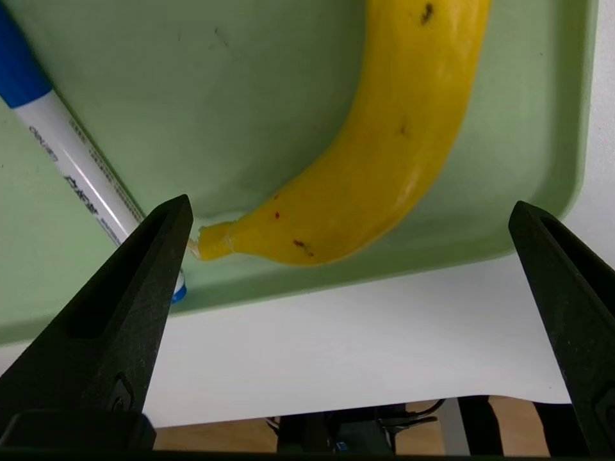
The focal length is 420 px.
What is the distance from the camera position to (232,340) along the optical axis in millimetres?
252

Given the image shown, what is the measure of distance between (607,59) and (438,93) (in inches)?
2.87

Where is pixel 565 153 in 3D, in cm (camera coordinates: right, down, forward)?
(9.6, -2.9, 15.1)

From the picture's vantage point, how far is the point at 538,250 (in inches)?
4.01

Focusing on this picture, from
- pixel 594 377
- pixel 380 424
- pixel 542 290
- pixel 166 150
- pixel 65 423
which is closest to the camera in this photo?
pixel 65 423

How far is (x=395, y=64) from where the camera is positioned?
10.5cm

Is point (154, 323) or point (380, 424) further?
point (380, 424)

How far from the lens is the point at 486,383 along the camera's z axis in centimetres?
26.1

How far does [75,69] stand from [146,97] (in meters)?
0.025

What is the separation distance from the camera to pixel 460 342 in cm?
23.6

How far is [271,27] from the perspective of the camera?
0.134 m

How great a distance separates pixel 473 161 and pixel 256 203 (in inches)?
3.56

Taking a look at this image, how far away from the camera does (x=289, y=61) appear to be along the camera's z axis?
14.1 cm

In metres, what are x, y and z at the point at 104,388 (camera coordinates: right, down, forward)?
(-0.034, 0.027, 0.070)

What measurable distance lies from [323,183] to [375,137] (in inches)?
1.02

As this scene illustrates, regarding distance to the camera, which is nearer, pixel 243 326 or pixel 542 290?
pixel 542 290

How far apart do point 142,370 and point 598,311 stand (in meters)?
0.092

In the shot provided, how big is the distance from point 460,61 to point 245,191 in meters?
0.102

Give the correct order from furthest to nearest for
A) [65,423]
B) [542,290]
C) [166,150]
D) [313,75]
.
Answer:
[166,150], [313,75], [542,290], [65,423]

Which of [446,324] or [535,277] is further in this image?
[446,324]

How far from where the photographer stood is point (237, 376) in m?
0.278

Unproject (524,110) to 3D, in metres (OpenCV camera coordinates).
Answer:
(0.077, -0.043, 0.145)

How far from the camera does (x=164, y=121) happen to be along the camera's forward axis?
0.159 metres
